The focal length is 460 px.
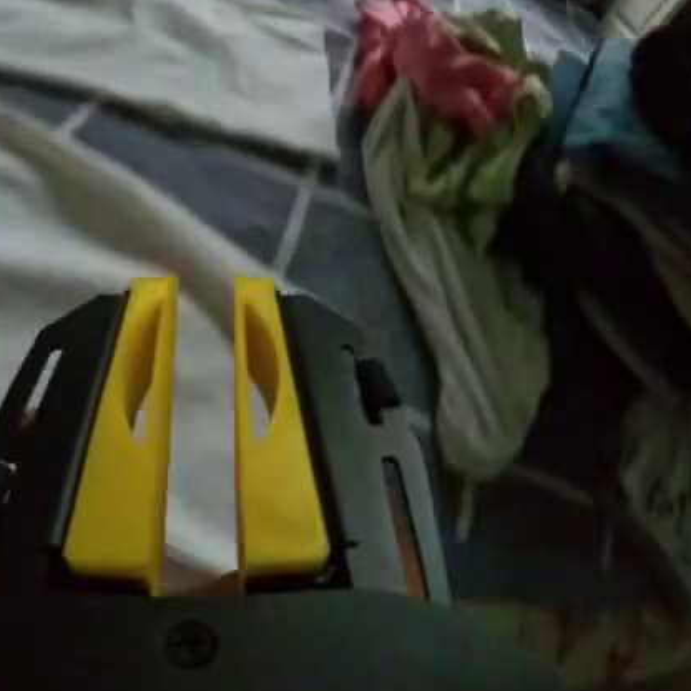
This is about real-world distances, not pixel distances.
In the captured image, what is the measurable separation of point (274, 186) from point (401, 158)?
0.414ft

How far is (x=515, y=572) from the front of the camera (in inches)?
12.98

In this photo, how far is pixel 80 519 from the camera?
59mm

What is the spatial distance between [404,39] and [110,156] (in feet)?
0.928

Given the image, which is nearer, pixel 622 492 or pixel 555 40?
pixel 622 492

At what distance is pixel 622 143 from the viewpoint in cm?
27.8

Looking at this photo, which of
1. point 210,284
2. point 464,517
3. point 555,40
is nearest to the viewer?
point 210,284

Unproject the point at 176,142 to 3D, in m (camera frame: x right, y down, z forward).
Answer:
(-0.125, -0.157, 0.318)

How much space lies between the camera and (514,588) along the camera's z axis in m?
0.326

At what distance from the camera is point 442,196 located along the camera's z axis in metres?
0.373

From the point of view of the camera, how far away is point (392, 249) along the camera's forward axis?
0.373 m

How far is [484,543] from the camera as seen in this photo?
0.320m

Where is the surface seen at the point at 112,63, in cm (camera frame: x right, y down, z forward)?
(-18.4, -23.4, 30.5)

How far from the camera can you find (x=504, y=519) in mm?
338

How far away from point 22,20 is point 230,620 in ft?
1.514

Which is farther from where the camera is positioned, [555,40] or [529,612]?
[555,40]

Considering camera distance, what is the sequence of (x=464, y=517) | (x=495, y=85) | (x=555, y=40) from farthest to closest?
(x=555, y=40) > (x=495, y=85) > (x=464, y=517)

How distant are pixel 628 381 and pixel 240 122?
450 mm

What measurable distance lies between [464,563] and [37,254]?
0.333m

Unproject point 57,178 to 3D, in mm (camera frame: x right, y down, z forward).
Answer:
(-176, -103, 238)

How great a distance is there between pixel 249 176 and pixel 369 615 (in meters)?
0.339

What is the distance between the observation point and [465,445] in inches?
12.43

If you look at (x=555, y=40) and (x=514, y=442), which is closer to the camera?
(x=514, y=442)
